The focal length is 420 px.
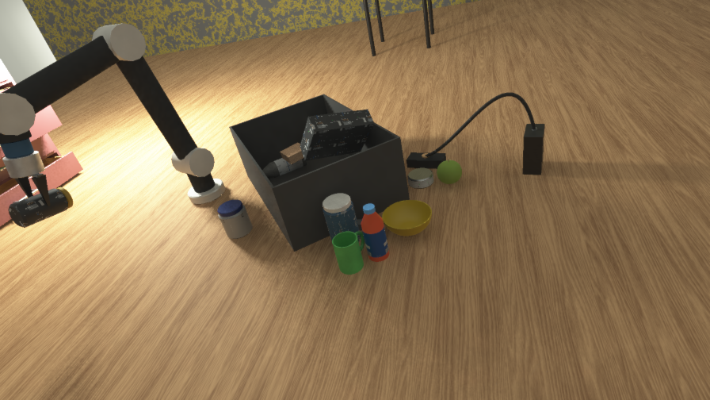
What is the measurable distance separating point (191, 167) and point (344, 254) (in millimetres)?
750

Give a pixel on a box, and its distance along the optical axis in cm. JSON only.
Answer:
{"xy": [292, 153], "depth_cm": 156.4}

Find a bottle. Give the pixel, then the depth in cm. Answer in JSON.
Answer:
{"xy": [374, 234], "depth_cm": 107.0}

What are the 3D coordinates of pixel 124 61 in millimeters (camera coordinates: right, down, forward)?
(-704, -423, 1282)

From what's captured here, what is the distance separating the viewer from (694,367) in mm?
730

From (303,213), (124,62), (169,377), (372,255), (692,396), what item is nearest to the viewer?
(692,396)

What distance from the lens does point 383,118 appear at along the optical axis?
194.2 centimetres

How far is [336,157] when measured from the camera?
168.9cm

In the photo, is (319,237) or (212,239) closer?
(319,237)

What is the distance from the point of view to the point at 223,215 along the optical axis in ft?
4.245

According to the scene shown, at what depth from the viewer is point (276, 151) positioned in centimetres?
170.9

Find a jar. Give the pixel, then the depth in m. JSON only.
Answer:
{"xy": [234, 219], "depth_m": 1.300}

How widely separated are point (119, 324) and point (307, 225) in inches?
22.02

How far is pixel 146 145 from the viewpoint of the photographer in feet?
7.456

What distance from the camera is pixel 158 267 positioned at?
1.293m

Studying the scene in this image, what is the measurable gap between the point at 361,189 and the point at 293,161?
423 mm

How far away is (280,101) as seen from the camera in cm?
247.2

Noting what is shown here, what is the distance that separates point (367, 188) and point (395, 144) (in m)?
0.155

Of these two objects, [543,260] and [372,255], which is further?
[372,255]

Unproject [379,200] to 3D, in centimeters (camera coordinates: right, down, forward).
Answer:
(7.7, 0.1, 128.7)
